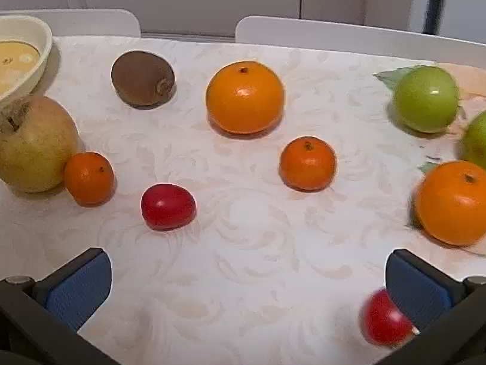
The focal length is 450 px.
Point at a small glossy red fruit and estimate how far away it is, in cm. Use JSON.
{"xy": [167, 207], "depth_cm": 27.9}
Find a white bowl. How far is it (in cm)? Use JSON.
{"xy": [34, 32], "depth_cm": 45.3}
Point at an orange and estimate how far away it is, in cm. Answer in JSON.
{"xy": [456, 199], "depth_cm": 25.1}
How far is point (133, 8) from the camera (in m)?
1.44
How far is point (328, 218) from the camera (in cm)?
29.4
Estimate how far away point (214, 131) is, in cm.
36.0
